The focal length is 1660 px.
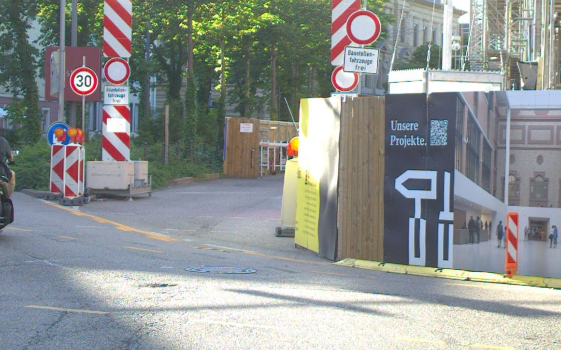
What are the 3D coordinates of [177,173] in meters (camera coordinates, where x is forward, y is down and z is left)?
(44.88, -0.05, 2.80)

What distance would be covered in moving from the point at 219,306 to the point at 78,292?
195 centimetres

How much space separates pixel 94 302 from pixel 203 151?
39.7 metres

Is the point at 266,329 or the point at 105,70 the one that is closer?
the point at 266,329

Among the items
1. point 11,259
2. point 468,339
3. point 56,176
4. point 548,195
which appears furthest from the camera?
point 56,176

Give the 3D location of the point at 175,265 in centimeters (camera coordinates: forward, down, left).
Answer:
(1866, 101, 118)

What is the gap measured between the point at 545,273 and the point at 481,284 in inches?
34.2

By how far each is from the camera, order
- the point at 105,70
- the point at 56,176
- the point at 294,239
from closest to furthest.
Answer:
the point at 294,239, the point at 105,70, the point at 56,176

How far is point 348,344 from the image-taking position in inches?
475

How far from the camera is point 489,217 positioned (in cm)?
1802

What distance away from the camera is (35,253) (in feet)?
65.1

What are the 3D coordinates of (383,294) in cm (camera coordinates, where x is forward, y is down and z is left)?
(1545, 111, -97)

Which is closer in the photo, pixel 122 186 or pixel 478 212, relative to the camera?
pixel 478 212

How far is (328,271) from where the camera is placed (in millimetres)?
18310

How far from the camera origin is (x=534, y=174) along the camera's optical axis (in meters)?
17.6

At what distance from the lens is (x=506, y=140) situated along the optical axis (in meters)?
17.9

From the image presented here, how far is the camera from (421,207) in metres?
19.0

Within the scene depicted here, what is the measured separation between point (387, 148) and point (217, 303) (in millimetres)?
5175

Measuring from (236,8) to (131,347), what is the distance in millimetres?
49631

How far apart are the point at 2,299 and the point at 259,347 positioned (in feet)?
13.7

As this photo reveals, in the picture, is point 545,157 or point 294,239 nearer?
point 545,157

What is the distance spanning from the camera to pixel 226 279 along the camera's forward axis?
17.0m

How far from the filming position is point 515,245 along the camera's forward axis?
58.2 ft
